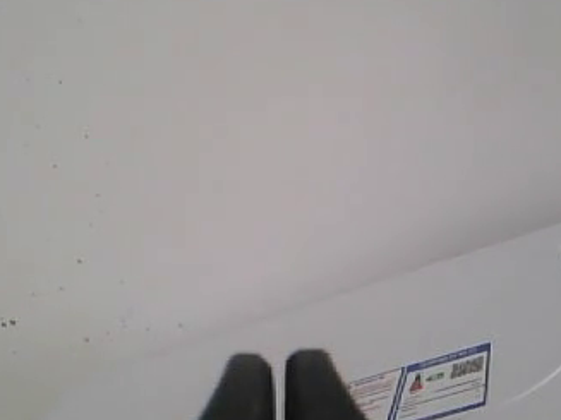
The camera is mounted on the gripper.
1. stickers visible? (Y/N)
Y.
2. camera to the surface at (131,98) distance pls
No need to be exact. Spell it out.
Sixty-three centimetres.
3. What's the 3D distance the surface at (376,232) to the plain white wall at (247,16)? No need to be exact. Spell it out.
Eighteen centimetres.
